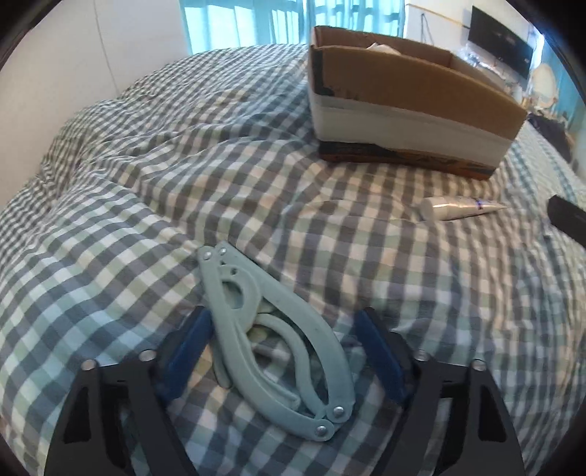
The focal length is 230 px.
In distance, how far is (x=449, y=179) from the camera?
0.563ft

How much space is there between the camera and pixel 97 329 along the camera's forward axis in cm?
7.7

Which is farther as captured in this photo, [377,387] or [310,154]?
[310,154]

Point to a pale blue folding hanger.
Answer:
(270, 330)

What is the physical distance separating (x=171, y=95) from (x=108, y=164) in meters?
0.230

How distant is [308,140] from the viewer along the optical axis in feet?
0.666

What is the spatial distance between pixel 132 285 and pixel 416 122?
9.03 inches

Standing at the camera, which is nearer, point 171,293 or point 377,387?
point 377,387

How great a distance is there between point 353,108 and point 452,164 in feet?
0.398

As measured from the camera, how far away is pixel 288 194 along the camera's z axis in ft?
0.509

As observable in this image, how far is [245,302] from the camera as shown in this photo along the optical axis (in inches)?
4.47

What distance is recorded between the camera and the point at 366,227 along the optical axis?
131mm

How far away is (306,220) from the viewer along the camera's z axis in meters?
0.139

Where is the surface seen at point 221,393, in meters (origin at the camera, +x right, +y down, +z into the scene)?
(-0.032, 0.072, 0.094)

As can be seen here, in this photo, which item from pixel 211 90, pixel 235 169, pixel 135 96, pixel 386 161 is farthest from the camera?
pixel 135 96

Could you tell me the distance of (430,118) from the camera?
12.9 centimetres

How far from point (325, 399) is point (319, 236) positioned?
9.0 cm

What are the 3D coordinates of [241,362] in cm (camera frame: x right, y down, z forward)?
(-2.0, 5.2, 9.6)
